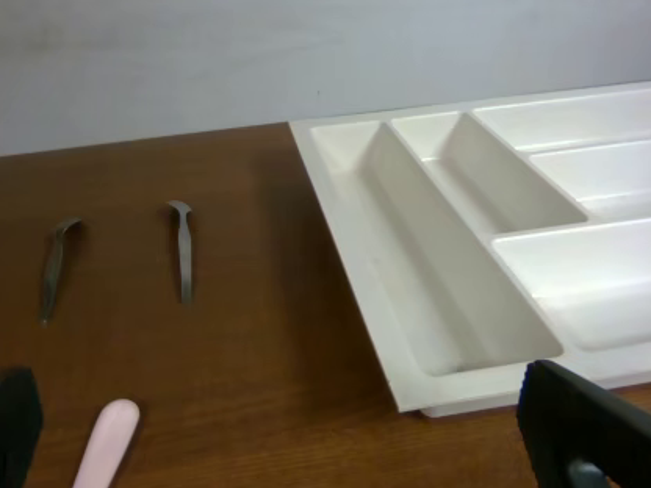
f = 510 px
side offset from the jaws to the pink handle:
9 cm to the left
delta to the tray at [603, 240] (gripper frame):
21 cm to the right; 9 cm down; 22 cm forward
